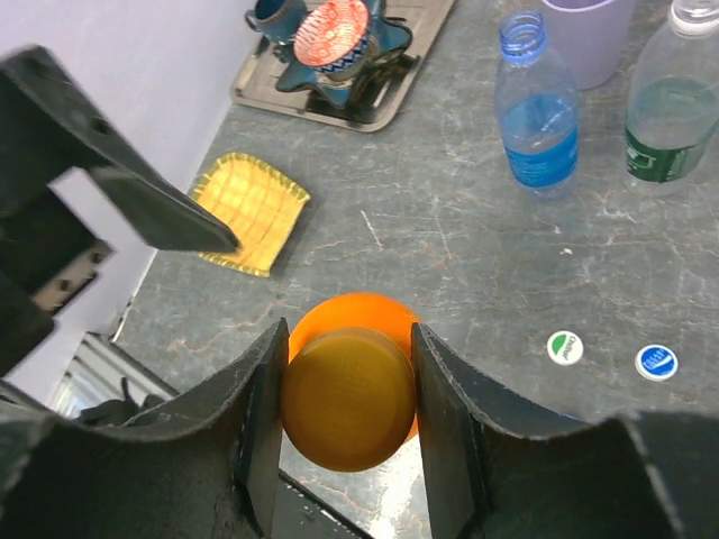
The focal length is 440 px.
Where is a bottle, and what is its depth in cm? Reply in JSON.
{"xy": [535, 90], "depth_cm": 33.3}
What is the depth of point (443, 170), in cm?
54.5
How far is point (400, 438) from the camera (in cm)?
12.1
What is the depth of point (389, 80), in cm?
62.6
